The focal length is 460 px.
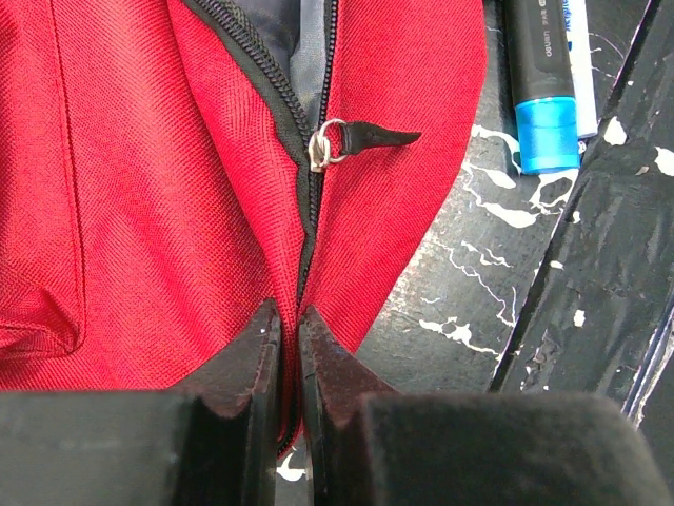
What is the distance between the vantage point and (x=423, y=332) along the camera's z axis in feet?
0.748

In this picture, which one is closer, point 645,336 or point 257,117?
point 257,117

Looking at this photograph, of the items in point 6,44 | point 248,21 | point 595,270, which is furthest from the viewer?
point 595,270

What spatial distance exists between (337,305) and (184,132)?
0.248 feet

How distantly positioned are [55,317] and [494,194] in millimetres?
201

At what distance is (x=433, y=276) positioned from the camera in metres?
0.229

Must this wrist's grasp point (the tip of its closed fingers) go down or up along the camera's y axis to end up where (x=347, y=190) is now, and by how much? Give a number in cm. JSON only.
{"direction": "up", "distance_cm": 4.0}

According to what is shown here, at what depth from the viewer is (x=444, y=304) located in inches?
9.02

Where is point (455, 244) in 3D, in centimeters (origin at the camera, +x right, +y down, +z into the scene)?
(5.8, -0.4, 23.0)

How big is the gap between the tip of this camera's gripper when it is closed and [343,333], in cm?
2.2

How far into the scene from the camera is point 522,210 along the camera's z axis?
23.3cm

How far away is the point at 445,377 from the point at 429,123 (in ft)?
0.404

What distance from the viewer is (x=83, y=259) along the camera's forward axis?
159 millimetres

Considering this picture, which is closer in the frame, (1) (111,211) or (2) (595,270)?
(1) (111,211)

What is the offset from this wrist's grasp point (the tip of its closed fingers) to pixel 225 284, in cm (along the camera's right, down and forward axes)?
(-2.2, -0.9, 0.1)

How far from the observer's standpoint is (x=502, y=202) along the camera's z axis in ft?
0.762

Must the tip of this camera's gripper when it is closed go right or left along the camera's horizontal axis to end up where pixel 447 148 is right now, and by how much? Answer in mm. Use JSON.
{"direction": "right", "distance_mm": 59}

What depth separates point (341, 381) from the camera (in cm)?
8.2

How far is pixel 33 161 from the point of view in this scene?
0.504 ft

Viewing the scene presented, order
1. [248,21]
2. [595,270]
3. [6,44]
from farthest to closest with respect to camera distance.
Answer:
1. [595,270]
2. [6,44]
3. [248,21]

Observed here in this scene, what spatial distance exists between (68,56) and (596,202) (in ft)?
0.803

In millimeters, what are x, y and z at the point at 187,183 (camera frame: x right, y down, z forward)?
(-49, -23, 145)

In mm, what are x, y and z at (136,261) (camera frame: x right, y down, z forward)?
(-72, 3, 158)

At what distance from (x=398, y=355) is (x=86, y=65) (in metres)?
0.181

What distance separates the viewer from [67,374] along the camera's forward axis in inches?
6.19

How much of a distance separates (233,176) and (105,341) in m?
0.082

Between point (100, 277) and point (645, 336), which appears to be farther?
point (645, 336)
